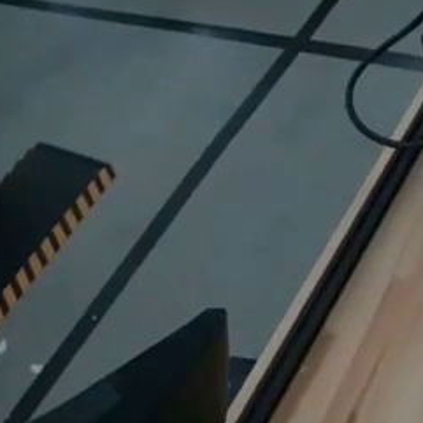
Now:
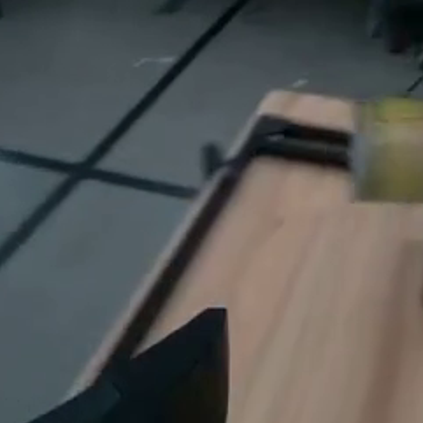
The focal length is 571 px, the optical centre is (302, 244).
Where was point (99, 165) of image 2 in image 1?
[312, 38]
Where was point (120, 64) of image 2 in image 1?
out of view
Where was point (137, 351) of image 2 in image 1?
[377, 230]
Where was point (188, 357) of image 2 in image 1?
on the gripper
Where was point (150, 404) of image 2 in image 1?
on the gripper
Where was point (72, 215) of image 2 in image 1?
[291, 90]
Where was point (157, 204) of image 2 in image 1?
[373, 75]
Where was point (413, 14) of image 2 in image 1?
moved
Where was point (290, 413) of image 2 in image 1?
out of view
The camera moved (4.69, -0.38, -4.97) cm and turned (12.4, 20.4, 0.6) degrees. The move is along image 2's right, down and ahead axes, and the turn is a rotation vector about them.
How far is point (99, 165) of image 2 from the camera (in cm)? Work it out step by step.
In image 1: (312, 38)
Lens distortion: small
With the camera's turn undone = (312, 38) rotated by (-12.4, -20.4, -0.6) degrees = (104, 164)
Disparity in x = 104 - 99 = 5 px, too small to triangulate
Depth by eye ≈ 225.5 cm
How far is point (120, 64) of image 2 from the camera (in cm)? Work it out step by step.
In image 1: out of view, so can't triangulate
Depth by eye ≈ 284.5 cm
